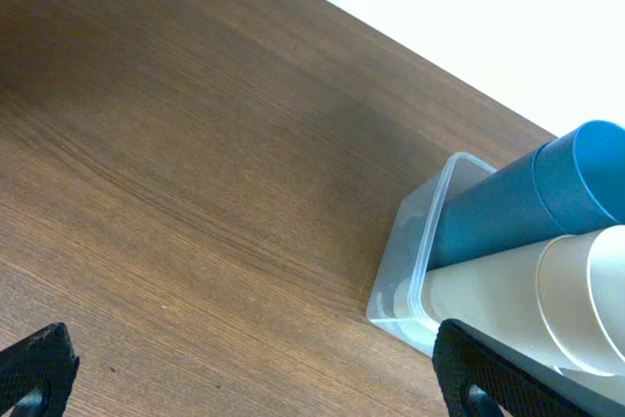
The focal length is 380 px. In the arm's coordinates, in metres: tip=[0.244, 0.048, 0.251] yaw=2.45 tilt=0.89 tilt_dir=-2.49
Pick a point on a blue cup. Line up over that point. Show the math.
Blue cup: at (555, 195)
Going straight down, the gripper lands at: (176, 360)
Error right in the picture ~ 0.242 m
Error up in the picture ~ 0.107 m
Picture right, in the arm's axes = (cos(yaw), sin(yaw)) = (cos(2.45), sin(2.45)) = (-0.770, 0.638)
Picture up, in the arm's axes = (-sin(yaw), cos(yaw)) = (-0.638, -0.770)
Move = error right * picture right + error up * picture up = 0.242 * (-0.770, 0.638) + 0.107 * (-0.638, -0.770) = (-0.255, 0.072) m
New position = tip + move = (0.244, 0.048) + (-0.255, 0.072) = (-0.011, 0.120) m
Length of the move = sqrt((-0.255)**2 + 0.072**2) = 0.265 m
Lined up to begin with (within 0.02 m)? 0.265 >= 0.02, so no
